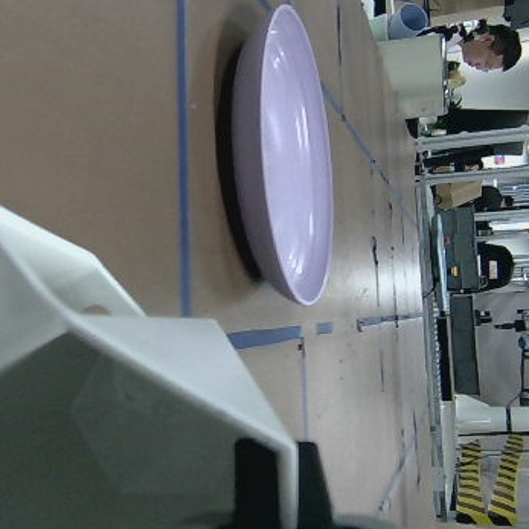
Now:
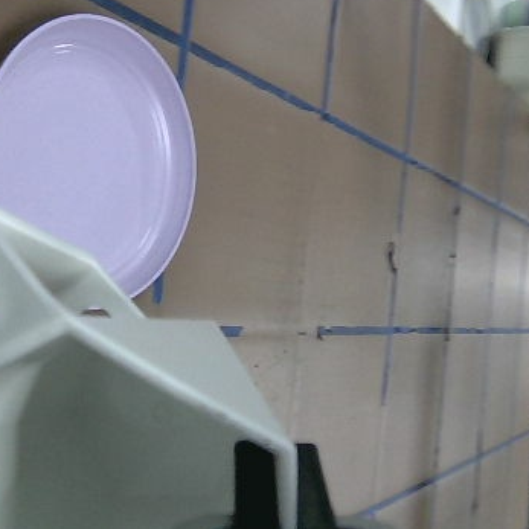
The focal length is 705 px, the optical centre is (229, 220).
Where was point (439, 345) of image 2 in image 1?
[395, 331]
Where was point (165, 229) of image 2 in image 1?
[312, 225]
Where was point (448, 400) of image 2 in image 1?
[401, 383]
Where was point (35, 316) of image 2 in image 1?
moved
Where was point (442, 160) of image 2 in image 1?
[381, 160]
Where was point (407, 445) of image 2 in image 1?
[394, 429]
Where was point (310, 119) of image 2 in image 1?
[338, 120]
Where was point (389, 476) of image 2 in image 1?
[390, 459]
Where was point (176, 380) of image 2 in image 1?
moved
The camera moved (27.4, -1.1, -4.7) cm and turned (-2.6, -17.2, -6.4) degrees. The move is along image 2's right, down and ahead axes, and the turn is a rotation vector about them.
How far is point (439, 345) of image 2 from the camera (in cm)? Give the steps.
In image 1: (395, 331)
Lens distortion: small
Without the rotation = (395, 331) rotated by (2.6, 17.2, 6.4) degrees = (627, 343)
Shift in x = 627 - 439 = 188 px
Pixels from centre = 627 - 229 = 398 px
Depth = (focal length * move right - pixels from centre * move ahead) / shift = (705 * 27.4 - 398 * (-4.7)) / 188 = (19317 - (-1870.6)) / 188 = 21187.6 / 188 = 112.7 cm
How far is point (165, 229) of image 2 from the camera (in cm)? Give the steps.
In image 1: (312, 225)
Lens distortion: small
Without the rotation = (312, 225) rotated by (2.6, 17.2, 6.4) degrees = (542, 214)
Shift in x = 542 - 165 = 377 px
Pixels from centre = 542 - 229 = 313 px
Depth = (focal length * move right - pixels from centre * move ahead) / shift = (705 * 27.4 - 313 * (-4.7)) / 377 = (19317 - (-1471.1)) / 377 = 20788.1 / 377 = 55.1 cm
